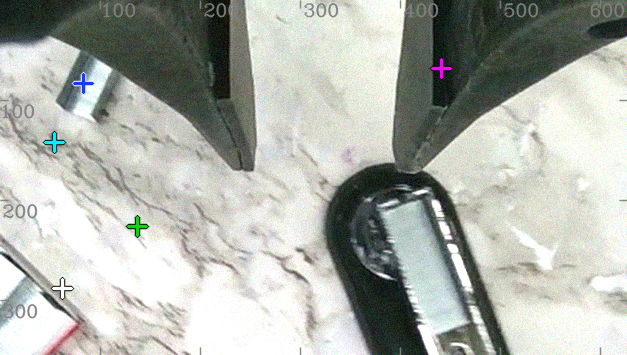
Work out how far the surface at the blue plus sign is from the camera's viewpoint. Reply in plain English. 0.221 metres or so.
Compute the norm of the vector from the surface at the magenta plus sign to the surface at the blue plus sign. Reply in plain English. Estimated: 0.154 metres.
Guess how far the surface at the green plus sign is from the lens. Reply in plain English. About 0.212 metres.
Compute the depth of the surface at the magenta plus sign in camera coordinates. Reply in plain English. The depth is 0.100 metres.
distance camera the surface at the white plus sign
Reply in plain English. Its depth is about 0.206 metres.
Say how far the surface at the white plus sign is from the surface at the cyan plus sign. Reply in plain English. Looks like 0.048 metres.
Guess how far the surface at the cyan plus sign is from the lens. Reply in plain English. Somewhere near 0.217 metres.
